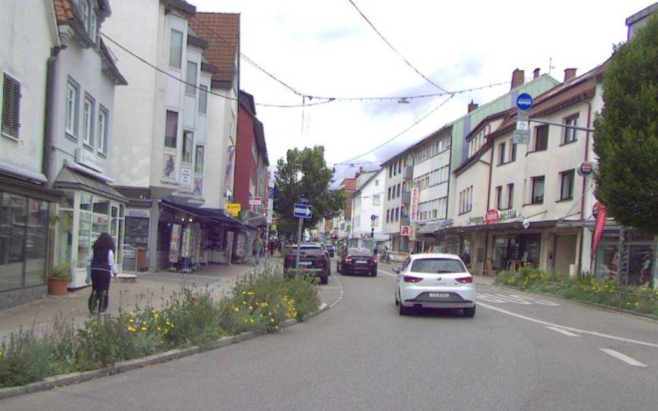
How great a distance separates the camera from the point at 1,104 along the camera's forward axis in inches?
481

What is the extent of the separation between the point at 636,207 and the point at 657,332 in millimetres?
7710

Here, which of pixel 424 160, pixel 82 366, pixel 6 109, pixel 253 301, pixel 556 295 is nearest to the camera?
pixel 82 366

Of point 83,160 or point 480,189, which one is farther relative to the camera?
point 480,189

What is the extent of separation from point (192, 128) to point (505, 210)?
63.1ft

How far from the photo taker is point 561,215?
31374 millimetres

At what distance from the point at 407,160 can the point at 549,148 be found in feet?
106

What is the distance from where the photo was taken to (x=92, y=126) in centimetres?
1880

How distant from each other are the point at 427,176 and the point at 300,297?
4905 cm

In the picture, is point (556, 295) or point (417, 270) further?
point (556, 295)

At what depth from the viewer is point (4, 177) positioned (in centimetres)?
1131

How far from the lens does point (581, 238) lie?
3232 centimetres

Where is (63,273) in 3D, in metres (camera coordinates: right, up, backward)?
(-6.45, -1.58, -14.47)

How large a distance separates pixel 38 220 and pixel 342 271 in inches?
693

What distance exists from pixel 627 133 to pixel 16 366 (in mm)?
17589

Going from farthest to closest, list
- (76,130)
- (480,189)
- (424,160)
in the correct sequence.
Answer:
(424,160) > (480,189) > (76,130)

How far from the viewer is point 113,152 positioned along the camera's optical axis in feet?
76.6

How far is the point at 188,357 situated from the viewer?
801cm

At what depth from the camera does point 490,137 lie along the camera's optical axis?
44979 millimetres

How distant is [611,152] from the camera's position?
1936cm

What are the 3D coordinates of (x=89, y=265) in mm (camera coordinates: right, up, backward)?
(-4655, -1106, -11633)

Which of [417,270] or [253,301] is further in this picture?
[417,270]

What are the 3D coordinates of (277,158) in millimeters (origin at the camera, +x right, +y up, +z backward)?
(-5107, 4245, -60431)
